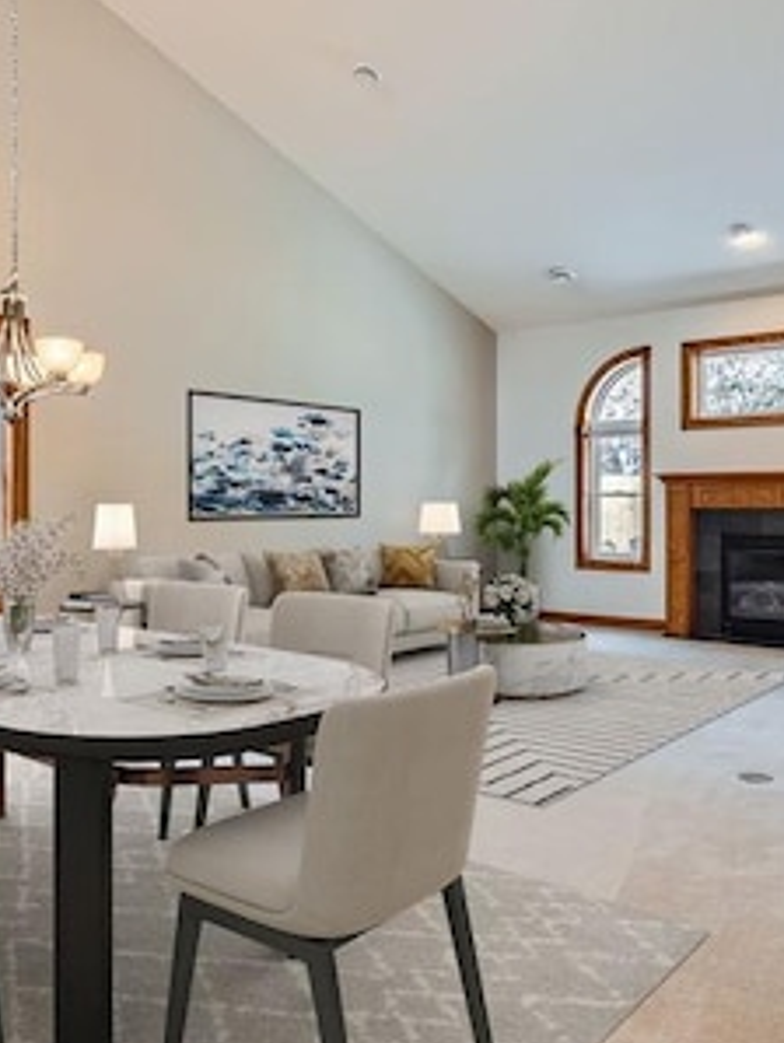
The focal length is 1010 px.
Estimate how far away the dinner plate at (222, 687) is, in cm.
219.1
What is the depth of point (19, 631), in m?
2.762
